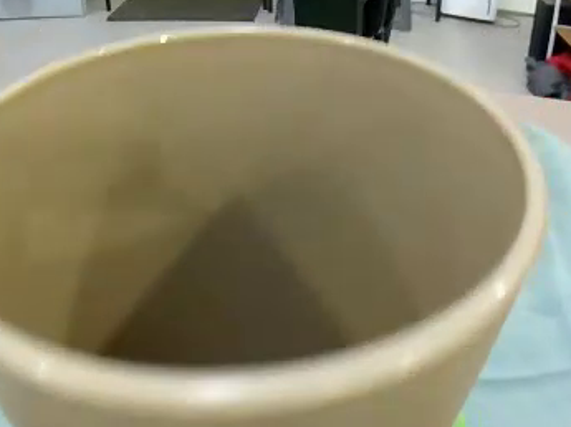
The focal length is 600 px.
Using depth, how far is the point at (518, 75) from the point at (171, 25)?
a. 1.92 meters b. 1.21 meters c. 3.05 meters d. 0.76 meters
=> a
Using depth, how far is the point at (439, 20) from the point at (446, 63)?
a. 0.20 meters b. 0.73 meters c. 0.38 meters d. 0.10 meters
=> b
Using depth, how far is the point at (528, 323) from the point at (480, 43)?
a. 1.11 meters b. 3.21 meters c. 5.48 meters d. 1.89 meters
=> b
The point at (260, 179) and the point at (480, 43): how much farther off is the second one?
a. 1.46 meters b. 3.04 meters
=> b
